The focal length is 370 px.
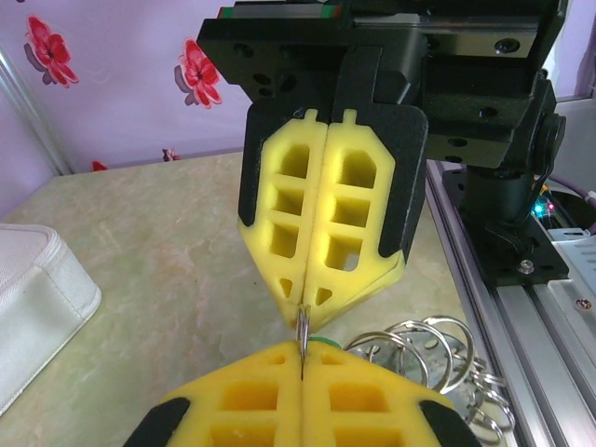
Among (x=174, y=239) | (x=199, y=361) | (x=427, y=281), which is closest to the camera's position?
(x=199, y=361)

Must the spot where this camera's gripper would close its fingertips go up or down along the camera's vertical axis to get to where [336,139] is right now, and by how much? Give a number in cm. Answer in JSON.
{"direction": "up", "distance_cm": 5.2}

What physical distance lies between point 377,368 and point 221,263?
36.8cm

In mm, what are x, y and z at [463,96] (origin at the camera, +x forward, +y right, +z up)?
(113, 51, 39)

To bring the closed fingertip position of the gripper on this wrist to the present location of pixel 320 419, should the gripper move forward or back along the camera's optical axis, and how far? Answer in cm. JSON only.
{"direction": "back", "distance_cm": 3.7}

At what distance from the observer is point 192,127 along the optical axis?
72.1cm

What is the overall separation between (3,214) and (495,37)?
0.818 metres

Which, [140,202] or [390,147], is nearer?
[390,147]

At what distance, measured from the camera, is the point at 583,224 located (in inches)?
14.72

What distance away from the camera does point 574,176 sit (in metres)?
0.446

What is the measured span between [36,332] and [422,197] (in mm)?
376

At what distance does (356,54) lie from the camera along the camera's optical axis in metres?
0.097

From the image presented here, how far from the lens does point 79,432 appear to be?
0.945 ft

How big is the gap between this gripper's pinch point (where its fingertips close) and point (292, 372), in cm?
2.1

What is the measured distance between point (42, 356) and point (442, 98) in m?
0.400

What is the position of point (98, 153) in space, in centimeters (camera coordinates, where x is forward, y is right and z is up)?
(77.7, -42.7, 15.0)

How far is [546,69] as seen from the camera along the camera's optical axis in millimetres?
282

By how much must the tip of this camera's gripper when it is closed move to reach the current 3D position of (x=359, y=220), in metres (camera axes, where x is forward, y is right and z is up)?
(0.012, 0.017, 0.031)

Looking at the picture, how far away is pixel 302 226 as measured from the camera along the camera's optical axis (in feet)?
0.352

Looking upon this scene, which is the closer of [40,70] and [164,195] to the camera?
[164,195]

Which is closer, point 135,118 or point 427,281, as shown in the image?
point 427,281

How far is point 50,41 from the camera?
649mm

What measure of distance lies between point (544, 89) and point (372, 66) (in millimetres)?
261

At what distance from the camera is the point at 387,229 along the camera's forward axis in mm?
97

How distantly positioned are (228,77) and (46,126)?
795 millimetres

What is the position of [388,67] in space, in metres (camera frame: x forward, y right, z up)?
(0.094, 0.023, 0.040)

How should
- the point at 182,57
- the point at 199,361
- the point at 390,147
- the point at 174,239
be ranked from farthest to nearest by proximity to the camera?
the point at 182,57 > the point at 174,239 > the point at 199,361 > the point at 390,147
